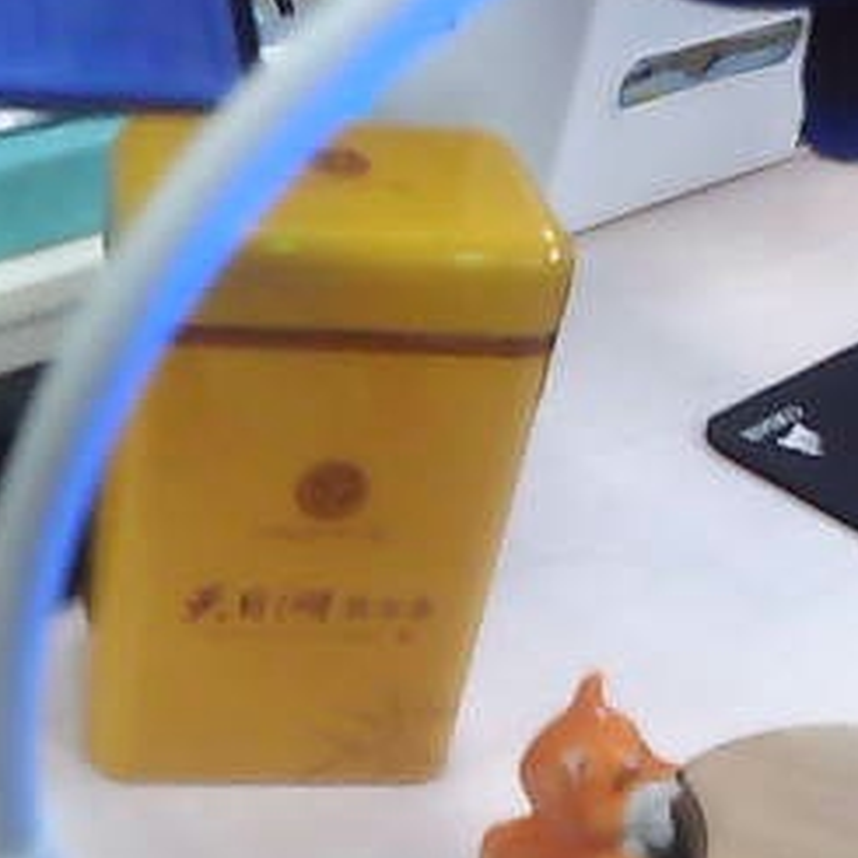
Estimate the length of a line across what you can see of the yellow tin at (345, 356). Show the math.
Physical span: about 14.3 cm
Opposite edges: (233, 777), (406, 127)
Apparent span = sqrt((406 - 233)^2 + (777 - 127)^2) = 673 px
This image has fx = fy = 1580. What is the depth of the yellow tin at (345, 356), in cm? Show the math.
Depth = focal length * physical span / apparent span = 1580 * 14.3 / 673 = 33.6 cm
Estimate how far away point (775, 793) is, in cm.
25.1
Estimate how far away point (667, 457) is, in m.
0.484
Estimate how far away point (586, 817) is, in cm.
23.7
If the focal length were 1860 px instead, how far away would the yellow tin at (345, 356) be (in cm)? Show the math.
Depth = focal length * physical span / apparent span = 1860 * 14.3 / 673 = 39.5 cm
